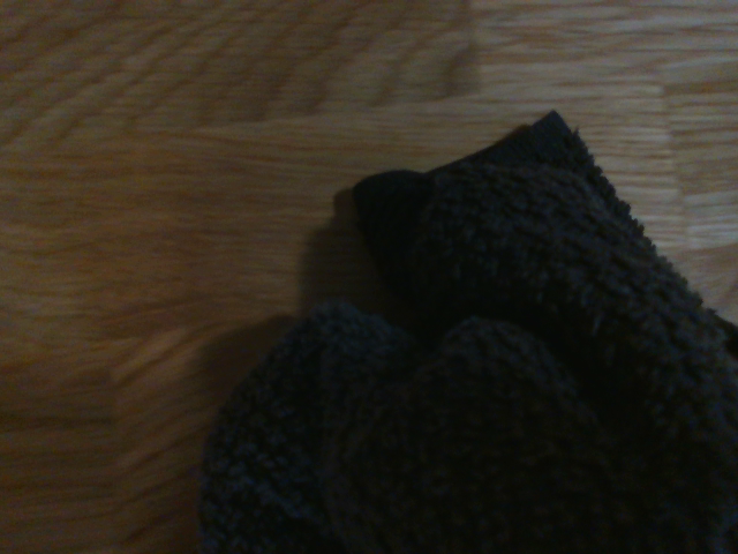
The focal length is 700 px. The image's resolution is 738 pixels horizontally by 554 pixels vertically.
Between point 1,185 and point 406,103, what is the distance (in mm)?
87

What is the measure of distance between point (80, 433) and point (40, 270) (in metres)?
0.034

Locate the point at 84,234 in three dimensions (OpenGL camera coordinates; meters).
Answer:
(-0.059, 0.007, -0.146)

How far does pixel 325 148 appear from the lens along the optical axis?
15.2 cm

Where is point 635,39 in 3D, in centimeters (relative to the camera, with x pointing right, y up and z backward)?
(6.1, 5.3, -16.1)

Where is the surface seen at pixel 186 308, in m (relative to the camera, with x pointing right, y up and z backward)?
(-0.038, -0.008, -0.146)

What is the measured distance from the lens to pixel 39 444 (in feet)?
0.461

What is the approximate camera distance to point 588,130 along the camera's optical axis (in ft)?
0.516

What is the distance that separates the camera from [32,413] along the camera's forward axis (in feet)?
0.463

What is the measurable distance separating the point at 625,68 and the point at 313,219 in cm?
7.9

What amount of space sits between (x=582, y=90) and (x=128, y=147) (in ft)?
0.329

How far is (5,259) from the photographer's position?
144mm

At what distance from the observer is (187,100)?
15.1 cm

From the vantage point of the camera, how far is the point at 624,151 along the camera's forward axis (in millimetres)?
157

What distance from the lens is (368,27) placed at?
0.512ft

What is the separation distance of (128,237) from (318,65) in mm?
55

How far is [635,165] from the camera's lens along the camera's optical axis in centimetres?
15.7
